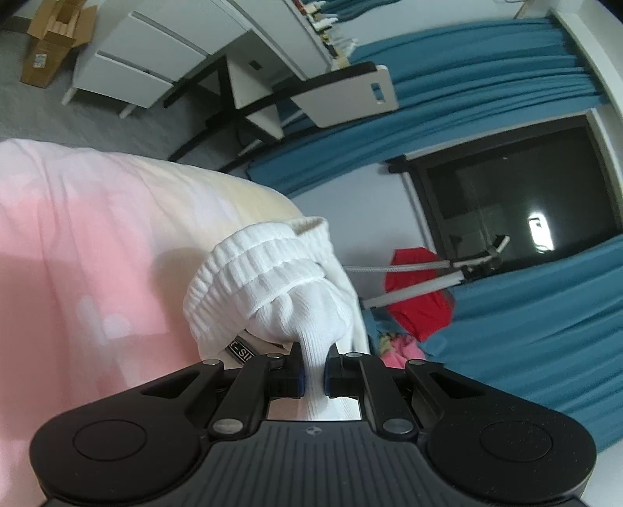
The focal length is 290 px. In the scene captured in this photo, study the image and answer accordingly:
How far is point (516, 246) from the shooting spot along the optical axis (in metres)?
1.448

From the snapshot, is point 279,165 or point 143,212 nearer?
point 143,212

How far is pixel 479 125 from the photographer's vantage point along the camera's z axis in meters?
1.294

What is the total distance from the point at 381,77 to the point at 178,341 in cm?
103.9

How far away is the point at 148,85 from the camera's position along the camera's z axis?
0.778m

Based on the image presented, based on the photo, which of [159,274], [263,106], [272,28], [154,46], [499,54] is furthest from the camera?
[499,54]

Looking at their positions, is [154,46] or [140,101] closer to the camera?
[154,46]

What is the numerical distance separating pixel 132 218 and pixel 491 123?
1.753 metres

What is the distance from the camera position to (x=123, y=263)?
192 millimetres

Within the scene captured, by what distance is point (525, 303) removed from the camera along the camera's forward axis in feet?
4.281

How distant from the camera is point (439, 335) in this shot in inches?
58.86

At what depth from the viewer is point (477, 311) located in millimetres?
1430

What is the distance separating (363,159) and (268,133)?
59.4cm

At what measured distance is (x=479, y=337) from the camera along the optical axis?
1.435 m

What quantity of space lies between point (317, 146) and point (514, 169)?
123.4 cm

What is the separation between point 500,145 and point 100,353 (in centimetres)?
199.6

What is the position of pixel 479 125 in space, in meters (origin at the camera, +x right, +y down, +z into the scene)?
(0.920, -0.814, 1.292)

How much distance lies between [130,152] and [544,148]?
7.444 feet

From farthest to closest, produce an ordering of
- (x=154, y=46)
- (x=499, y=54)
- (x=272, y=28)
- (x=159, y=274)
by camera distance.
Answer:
1. (x=499, y=54)
2. (x=272, y=28)
3. (x=154, y=46)
4. (x=159, y=274)

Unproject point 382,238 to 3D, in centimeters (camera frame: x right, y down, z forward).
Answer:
(38.4, -18.6, 163.4)

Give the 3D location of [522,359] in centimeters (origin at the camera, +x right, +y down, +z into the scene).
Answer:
(122.3, 51.6, 134.4)

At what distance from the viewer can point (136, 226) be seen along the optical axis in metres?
0.216
